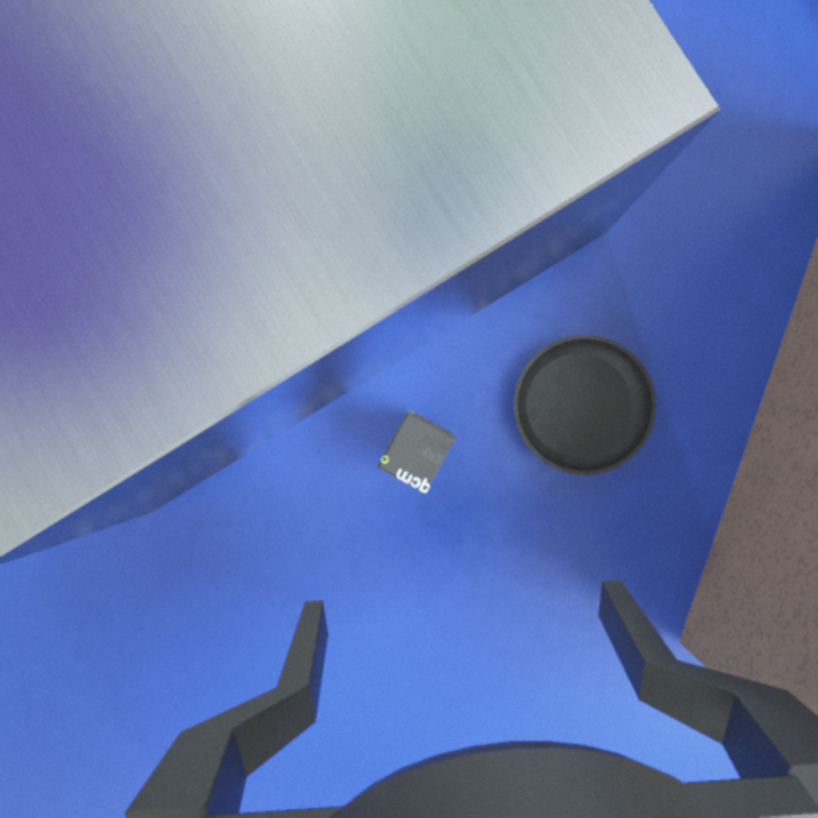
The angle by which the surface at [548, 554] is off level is 0 deg.
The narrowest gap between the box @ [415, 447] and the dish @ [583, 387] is 2.3 centimeters.
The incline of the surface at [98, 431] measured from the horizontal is 0 deg.
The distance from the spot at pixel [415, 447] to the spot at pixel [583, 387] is 8.1 centimeters.
